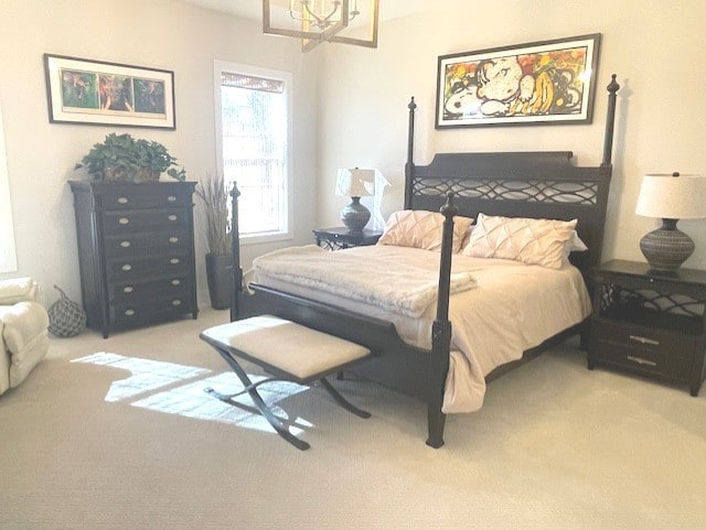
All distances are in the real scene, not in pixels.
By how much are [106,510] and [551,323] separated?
2579mm

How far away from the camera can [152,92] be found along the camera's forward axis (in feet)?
14.1

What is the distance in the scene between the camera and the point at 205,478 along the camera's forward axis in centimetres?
218

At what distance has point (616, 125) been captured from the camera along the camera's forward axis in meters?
3.64

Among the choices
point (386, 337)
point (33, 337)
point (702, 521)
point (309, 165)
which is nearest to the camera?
point (702, 521)

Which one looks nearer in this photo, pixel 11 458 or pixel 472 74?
pixel 11 458

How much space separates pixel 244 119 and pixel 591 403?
156 inches

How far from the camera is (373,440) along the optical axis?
99.0 inches

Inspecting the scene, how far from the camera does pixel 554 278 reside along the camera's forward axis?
330cm

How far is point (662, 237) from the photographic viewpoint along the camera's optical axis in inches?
127

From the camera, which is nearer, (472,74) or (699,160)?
(699,160)

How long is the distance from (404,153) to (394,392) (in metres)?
2.65

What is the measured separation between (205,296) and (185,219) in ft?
3.17

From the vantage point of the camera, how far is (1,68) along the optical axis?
139 inches

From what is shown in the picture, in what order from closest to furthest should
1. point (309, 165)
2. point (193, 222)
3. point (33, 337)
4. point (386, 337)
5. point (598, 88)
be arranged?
point (386, 337)
point (33, 337)
point (598, 88)
point (193, 222)
point (309, 165)

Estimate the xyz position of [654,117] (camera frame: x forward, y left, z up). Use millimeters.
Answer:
(3471, -2069, 1014)

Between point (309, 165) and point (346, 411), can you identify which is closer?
point (346, 411)

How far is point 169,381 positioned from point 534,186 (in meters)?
3.03

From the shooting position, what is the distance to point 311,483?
85.0 inches

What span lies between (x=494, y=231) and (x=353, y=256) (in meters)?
1.10

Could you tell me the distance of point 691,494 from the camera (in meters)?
2.12

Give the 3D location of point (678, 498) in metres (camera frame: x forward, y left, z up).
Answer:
(2.09, -1.35, -0.97)

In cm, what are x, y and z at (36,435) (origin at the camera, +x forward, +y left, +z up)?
(249, 156, -84)
